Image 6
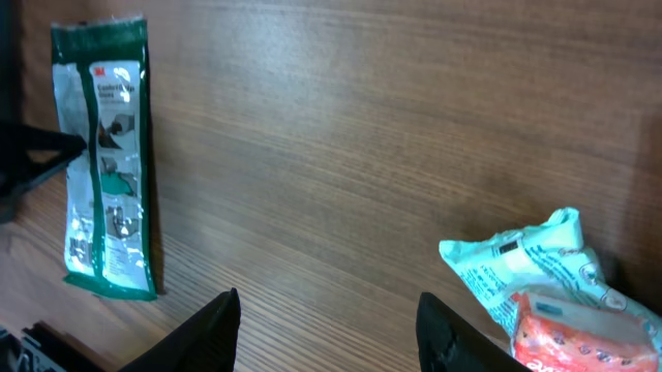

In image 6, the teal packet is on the left.
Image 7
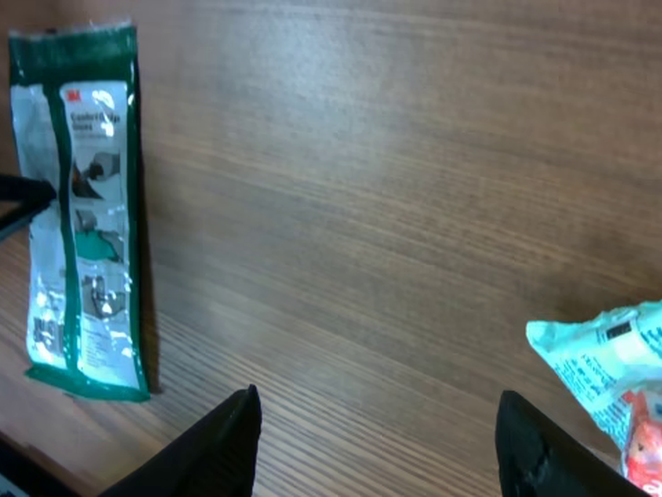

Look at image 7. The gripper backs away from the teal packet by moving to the right.
